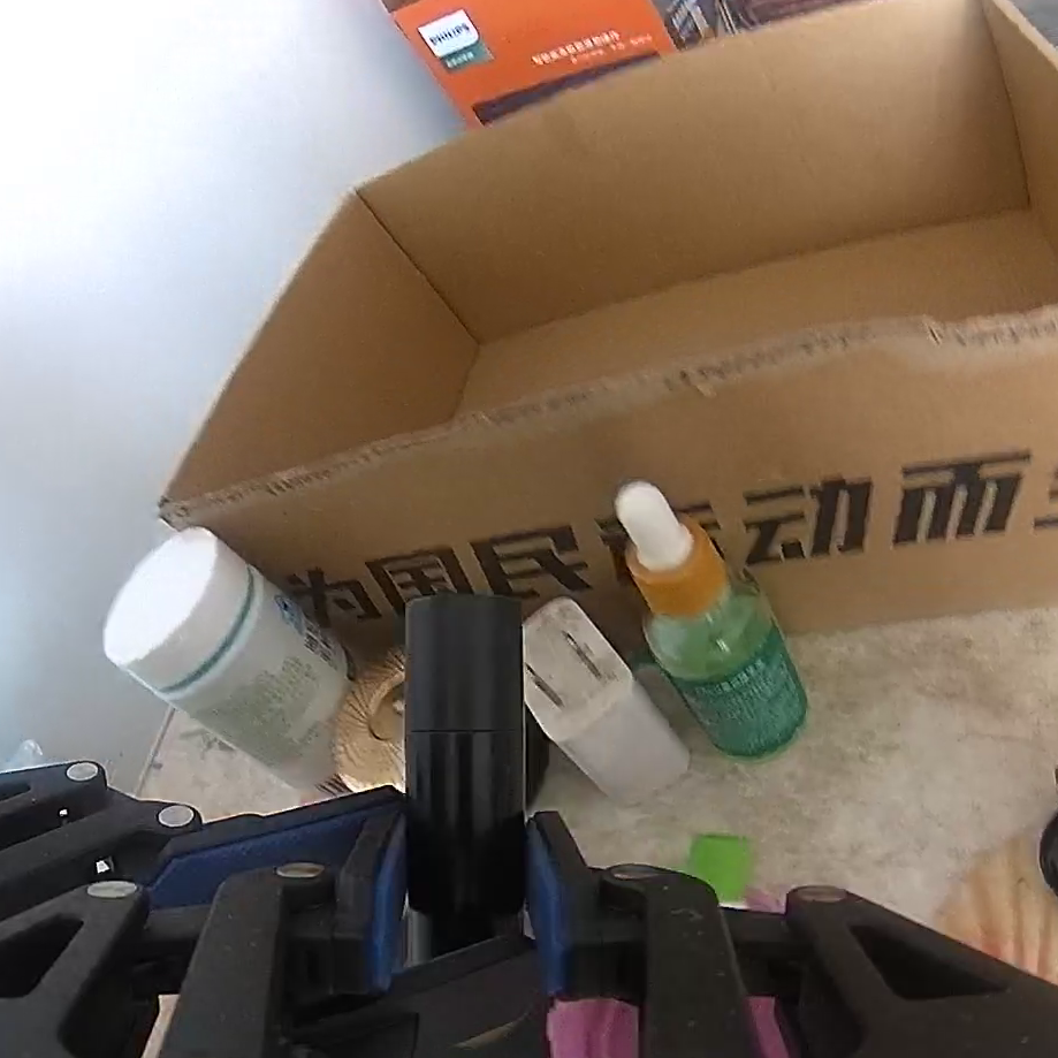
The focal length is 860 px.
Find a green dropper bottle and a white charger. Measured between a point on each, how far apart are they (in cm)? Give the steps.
Green dropper bottle: pixel (724, 641), depth ≈ 20.2 cm
White charger: pixel (603, 710), depth ≈ 22.0 cm
Gap across the image ≈ 3.2 cm
Depth gap = 22.0 - 20.2 = 1.8 cm
Straight-line distance = √(gap across the image² + depth gap²) = √(3.2² + 1.8²) = 3.7 cm
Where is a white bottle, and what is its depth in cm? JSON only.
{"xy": [218, 653], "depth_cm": 25.2}
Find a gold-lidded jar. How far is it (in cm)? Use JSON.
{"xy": [373, 722], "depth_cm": 26.7}
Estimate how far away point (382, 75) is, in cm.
126.0
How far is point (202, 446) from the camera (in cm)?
29.4
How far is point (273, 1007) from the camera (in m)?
0.068
